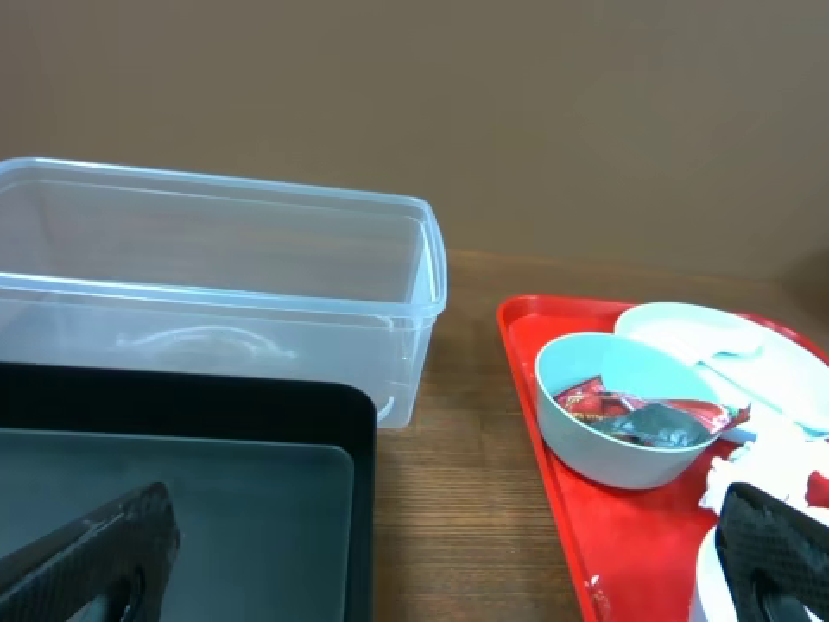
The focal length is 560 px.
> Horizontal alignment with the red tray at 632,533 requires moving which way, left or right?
Right.
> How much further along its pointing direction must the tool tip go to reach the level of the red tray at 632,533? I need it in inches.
Approximately 6.1 inches.
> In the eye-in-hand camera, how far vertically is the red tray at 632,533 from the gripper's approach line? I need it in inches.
Down 6.9 inches.
